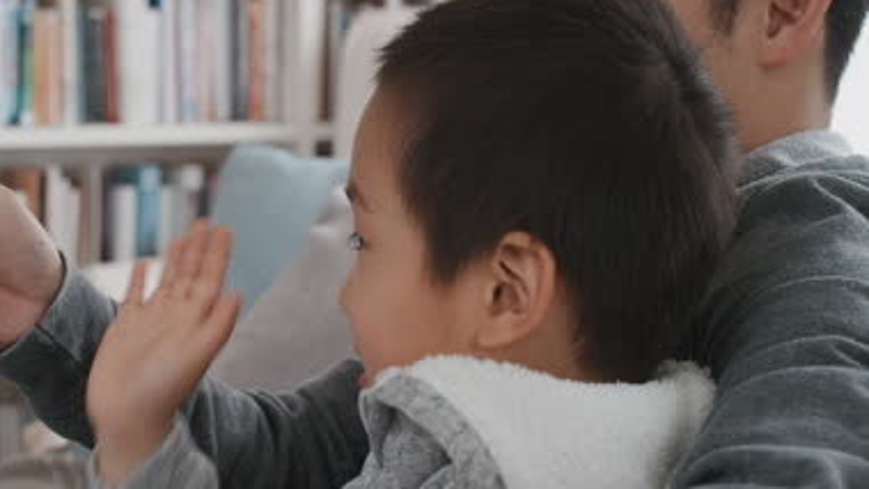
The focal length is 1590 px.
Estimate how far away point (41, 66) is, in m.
3.617
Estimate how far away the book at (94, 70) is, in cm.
365.9
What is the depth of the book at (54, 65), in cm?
362.5
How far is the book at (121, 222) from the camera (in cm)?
374.4
